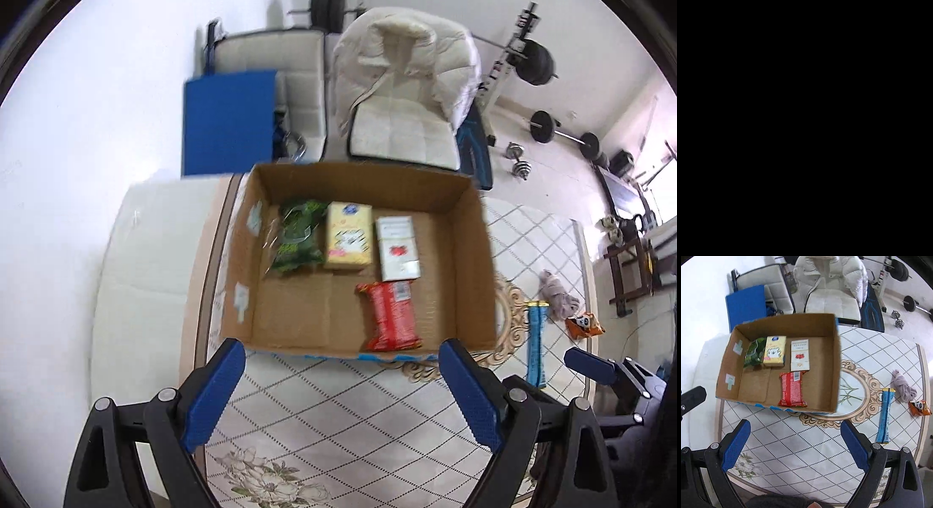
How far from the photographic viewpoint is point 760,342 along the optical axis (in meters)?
0.363

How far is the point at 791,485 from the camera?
0.945 ft

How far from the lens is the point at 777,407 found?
24.0 centimetres

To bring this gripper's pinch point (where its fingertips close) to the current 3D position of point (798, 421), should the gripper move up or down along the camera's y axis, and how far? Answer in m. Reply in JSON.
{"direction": "down", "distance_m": 0.076}

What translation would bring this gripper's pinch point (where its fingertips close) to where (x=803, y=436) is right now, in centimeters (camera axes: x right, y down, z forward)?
(0.4, 11.9, 20.0)

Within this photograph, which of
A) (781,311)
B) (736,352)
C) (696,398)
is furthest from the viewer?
(781,311)

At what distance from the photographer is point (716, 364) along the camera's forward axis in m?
0.440

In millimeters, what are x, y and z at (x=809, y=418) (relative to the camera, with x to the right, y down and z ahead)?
(8, 107, 337)

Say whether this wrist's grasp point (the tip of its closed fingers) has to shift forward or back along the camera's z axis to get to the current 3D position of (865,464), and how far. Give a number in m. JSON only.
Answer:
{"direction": "back", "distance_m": 0.066}

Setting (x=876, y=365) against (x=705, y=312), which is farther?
(x=705, y=312)

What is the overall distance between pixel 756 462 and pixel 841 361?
449 millimetres

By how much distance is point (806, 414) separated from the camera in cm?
34.2

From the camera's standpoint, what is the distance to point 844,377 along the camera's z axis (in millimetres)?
350

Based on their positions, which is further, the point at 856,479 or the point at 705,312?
the point at 705,312

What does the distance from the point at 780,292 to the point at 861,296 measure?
679mm

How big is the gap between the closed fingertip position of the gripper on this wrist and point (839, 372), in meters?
0.147

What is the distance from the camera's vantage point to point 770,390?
36.5 centimetres

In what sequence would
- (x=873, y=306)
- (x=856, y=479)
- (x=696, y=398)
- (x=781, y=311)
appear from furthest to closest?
(x=873, y=306) → (x=781, y=311) → (x=856, y=479) → (x=696, y=398)

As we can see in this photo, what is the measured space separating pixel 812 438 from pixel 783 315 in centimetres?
36.1

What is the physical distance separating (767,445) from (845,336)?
44.6 centimetres

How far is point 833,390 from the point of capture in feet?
0.982

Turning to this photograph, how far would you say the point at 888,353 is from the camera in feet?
1.130

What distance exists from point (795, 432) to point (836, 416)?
132 mm

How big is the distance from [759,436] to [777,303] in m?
0.899

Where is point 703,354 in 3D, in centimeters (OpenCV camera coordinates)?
(-59.8, -17.2, 48.3)

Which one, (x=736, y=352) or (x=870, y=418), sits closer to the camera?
(x=870, y=418)

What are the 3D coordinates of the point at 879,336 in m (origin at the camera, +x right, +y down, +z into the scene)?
(0.273, -0.172, 0.362)
